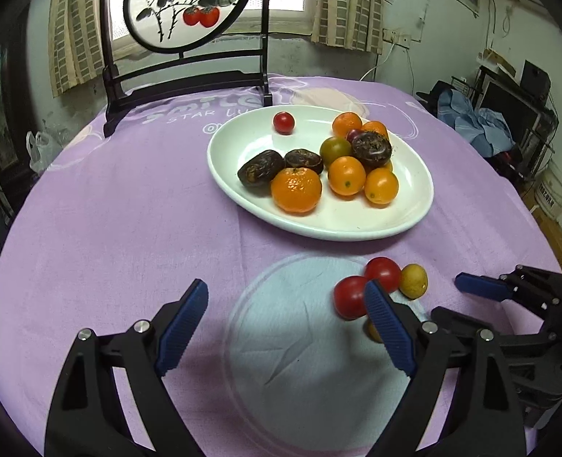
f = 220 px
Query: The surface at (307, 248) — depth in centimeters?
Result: 18.2 centimetres
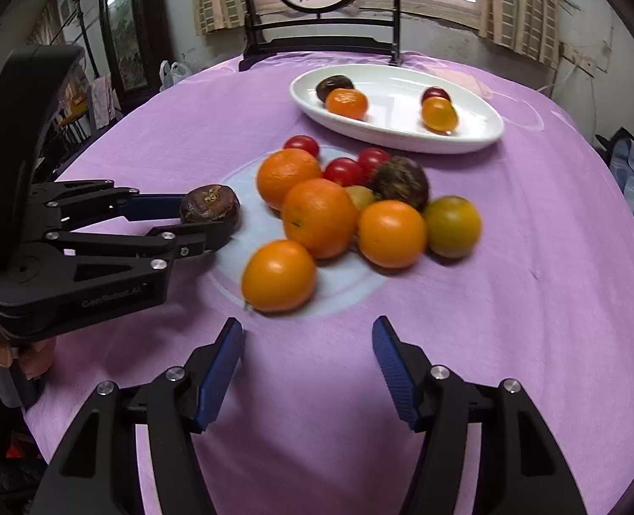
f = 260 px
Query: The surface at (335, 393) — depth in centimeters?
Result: 10.9 centimetres
